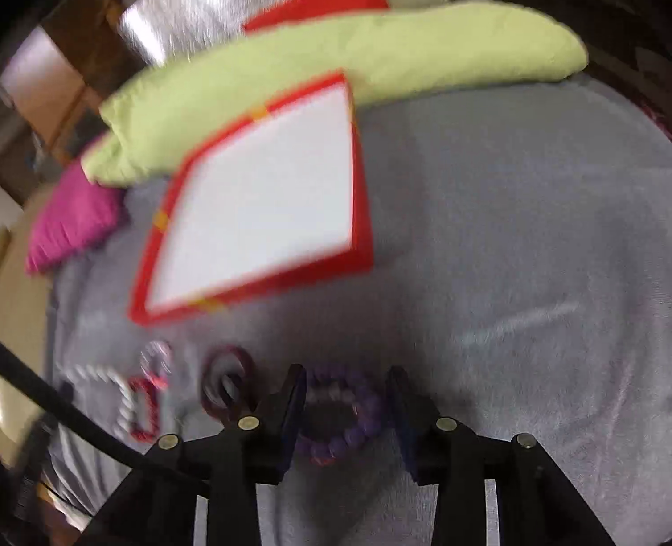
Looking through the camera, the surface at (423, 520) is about 99 millimeters away.
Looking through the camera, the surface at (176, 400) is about 198 millimeters away.
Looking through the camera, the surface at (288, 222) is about 237 millimeters away.
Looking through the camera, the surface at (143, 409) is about 208 millimeters away.
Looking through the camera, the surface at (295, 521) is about 119 millimeters away.
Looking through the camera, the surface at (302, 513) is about 121 millimeters away.
